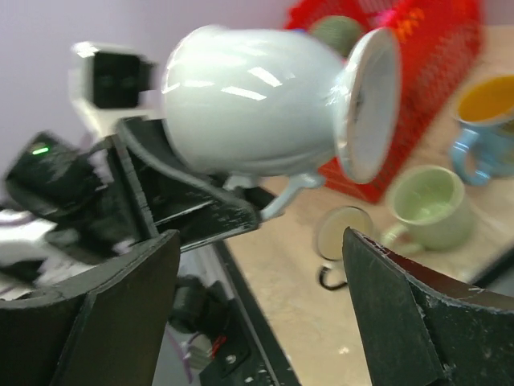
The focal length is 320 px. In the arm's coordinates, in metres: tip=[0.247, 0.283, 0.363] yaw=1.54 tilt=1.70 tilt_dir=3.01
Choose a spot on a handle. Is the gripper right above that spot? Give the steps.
Handle: at (468, 138)
Spot straight below the gripper: below the image
Error right in the image ≈ 0.147 m
Error up in the image ≈ 0.238 m
Image right, in the arm's axes = (cos(yaw), sin(yaw)) = (cos(1.54), sin(1.54)) = (0.031, 1.000)
Image up, in the arm's axes = (-sin(yaw), cos(yaw)) = (-1.000, 0.031)
Move = error right × image right + error up × image up = 0.147 × (0.031, 1.000) + 0.238 × (-1.000, 0.031) = (-0.233, 0.154) m
Target = tip + move = (0.247, 0.283) + (-0.233, 0.154) = (0.014, 0.437) m
Distance to move = √((-0.233)² + 0.154²) = 0.279 m
Lined up (within 0.02 m)? 0.279 ≥ 0.02, so no
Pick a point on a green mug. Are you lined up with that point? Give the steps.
Green mug: at (429, 204)
Spot straight below the gripper: below the image
Error right in the image ≈ 0.070 m
Error up in the image ≈ 0.243 m
Image right, in the arm's axes = (cos(yaw), sin(yaw)) = (cos(1.54), sin(1.54)) = (0.031, 1.000)
Image up, in the arm's axes = (-sin(yaw), cos(yaw)) = (-1.000, 0.031)
Move = error right × image right + error up × image up = 0.070 × (0.031, 1.000) + 0.243 × (-1.000, 0.031) = (-0.241, 0.078) m
Target = tip + move = (0.247, 0.283) + (-0.241, 0.078) = (0.006, 0.361) m
Distance to move = √((-0.241)² + 0.078²) = 0.253 m
Lined up (within 0.02 m)? 0.253 ≥ 0.02, so no
